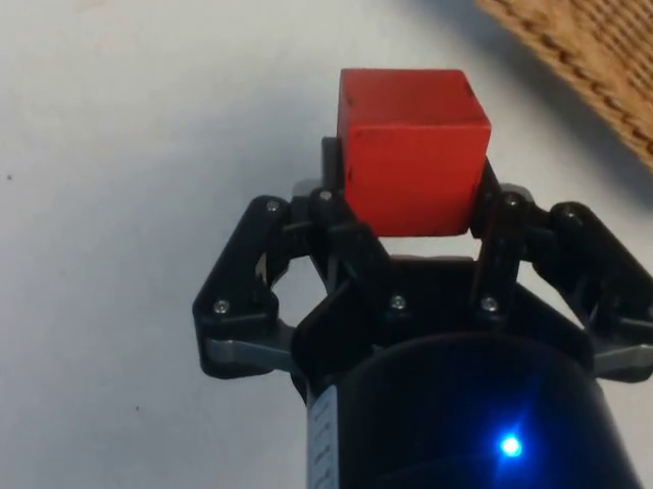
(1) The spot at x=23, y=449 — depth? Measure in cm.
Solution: 46.4 centimetres.
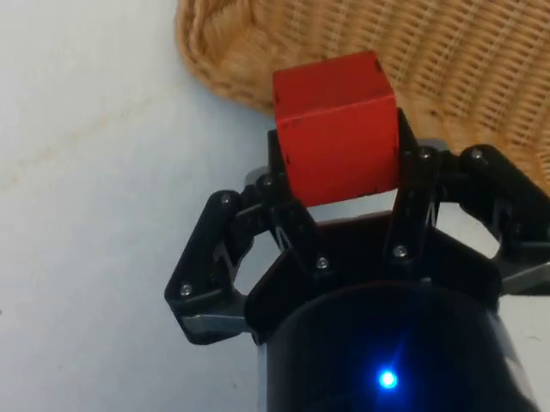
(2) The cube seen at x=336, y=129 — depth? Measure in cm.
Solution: 19.2 centimetres.
